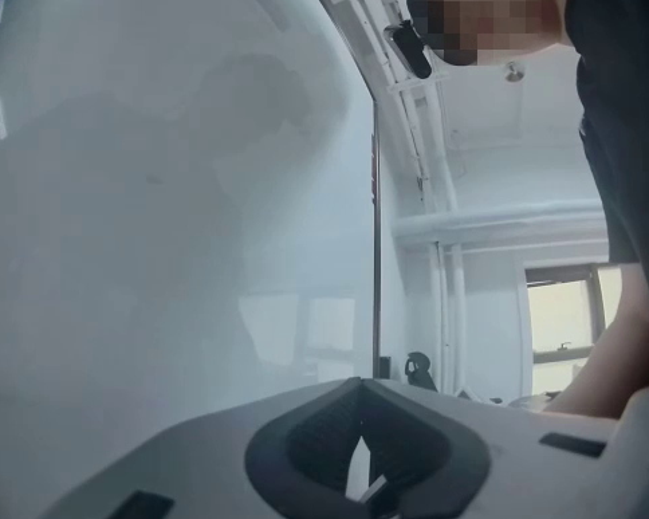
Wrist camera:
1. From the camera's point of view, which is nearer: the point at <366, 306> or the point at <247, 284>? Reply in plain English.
The point at <247, 284> is nearer.
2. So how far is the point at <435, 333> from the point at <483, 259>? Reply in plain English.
About 0.86 metres.
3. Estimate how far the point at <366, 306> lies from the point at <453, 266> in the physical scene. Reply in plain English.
Looks like 1.69 metres.
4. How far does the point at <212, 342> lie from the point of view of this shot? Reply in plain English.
0.09 metres from the camera.
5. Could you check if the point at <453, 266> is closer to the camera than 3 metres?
Yes.
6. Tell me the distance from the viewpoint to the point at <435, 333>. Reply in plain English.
The point at <435, 333> sits about 1.43 metres away.
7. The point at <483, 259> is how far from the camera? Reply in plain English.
Depth: 1.53 metres.
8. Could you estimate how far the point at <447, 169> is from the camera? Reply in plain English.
Approximately 1.54 metres.
